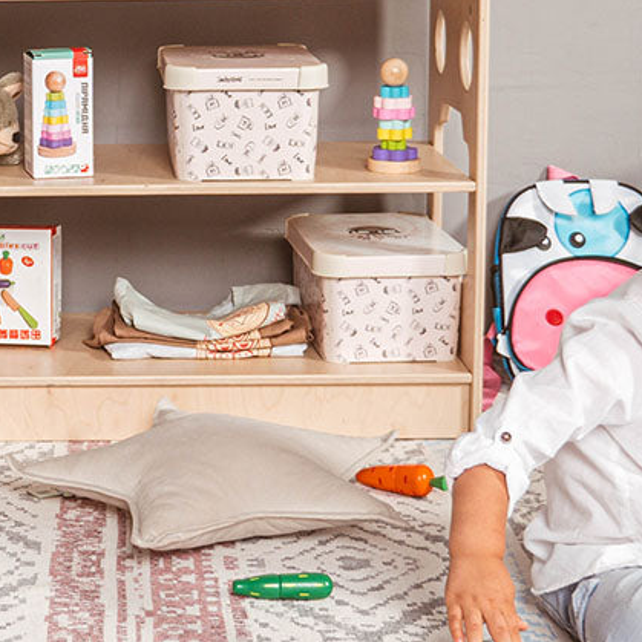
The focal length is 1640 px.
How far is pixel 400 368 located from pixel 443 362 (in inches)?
3.0

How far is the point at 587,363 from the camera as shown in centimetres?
171

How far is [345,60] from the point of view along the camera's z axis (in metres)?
2.83

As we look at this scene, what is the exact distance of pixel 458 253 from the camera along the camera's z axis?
2.54 m

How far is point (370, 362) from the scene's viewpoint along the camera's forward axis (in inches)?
102

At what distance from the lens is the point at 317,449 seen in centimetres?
226

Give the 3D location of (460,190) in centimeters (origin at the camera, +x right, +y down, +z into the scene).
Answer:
(22, -21, 258)

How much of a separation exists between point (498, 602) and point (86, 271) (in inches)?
56.8

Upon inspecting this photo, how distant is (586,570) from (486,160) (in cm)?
108

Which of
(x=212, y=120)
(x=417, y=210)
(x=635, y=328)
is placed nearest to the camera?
(x=635, y=328)

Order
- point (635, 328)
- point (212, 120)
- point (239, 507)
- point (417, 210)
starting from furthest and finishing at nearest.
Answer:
1. point (417, 210)
2. point (212, 120)
3. point (239, 507)
4. point (635, 328)

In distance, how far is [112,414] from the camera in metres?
2.51

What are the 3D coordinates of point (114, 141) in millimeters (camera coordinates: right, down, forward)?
(-362, -313, 2836)

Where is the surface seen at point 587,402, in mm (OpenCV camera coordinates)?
(274, 83, 1711)

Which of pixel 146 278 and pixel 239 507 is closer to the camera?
pixel 239 507

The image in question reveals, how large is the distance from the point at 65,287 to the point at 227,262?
0.29m

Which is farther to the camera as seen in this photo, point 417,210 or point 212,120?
point 417,210

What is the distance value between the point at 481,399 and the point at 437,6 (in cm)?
69

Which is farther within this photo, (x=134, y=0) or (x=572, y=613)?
(x=134, y=0)

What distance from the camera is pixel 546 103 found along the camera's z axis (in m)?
2.89

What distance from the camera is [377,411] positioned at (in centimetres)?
256

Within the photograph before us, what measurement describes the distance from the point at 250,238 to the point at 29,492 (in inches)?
30.4

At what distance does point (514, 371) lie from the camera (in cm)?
282
